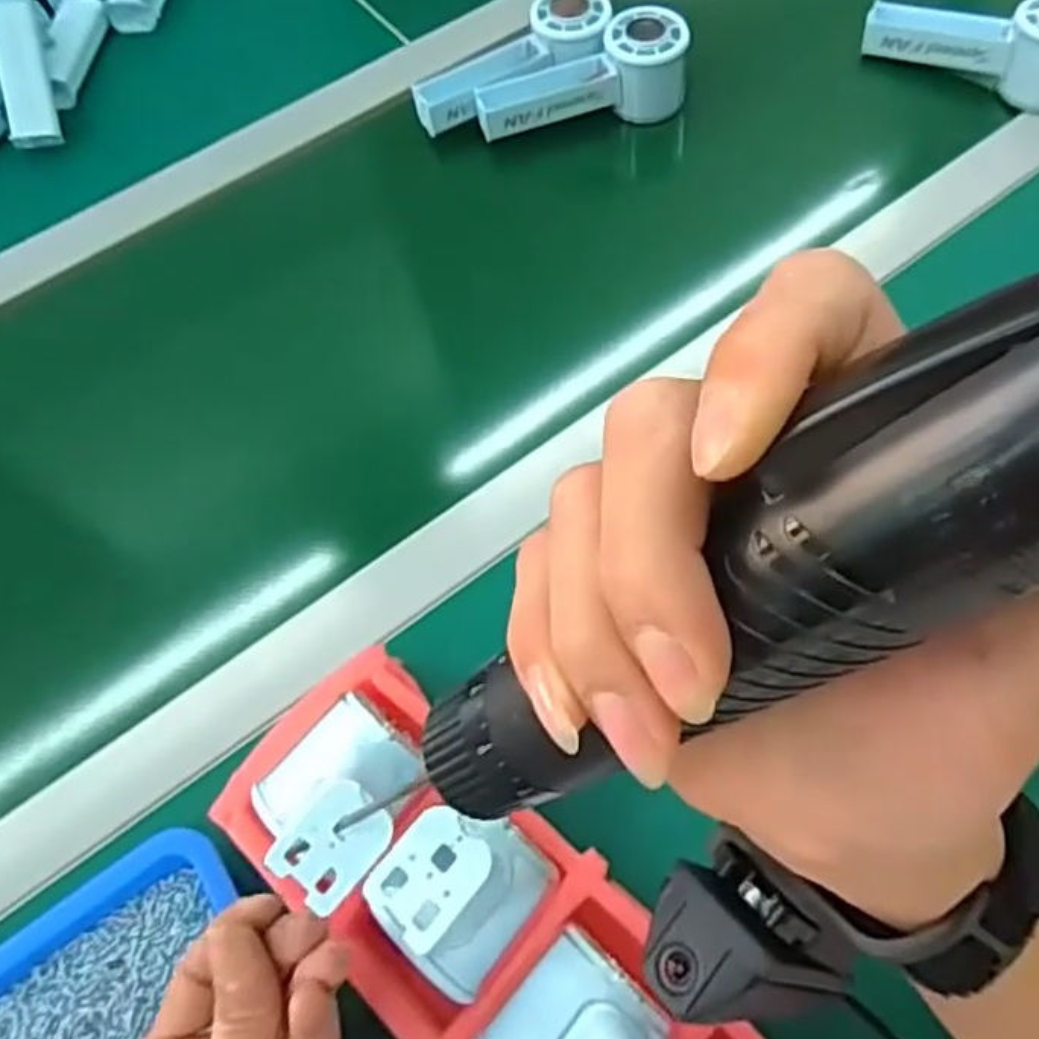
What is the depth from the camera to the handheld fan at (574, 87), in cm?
62.3
